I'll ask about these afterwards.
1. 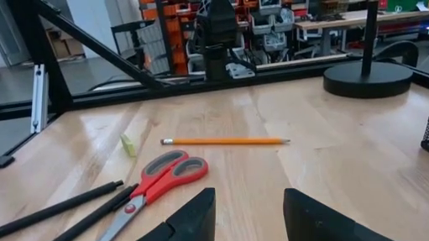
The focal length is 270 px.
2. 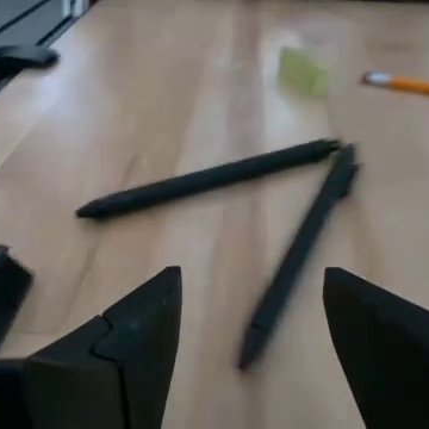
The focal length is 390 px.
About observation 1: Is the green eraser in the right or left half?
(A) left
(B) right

(A) left

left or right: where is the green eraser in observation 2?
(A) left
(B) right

(B) right

